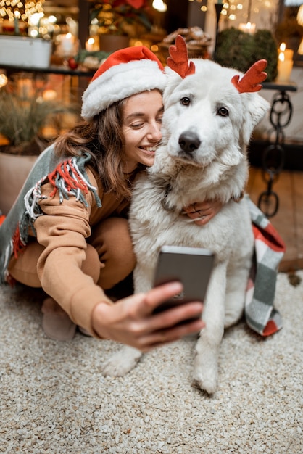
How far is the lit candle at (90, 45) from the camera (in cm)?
330.9
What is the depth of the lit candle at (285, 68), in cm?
284.0
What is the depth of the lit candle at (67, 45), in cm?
319.1
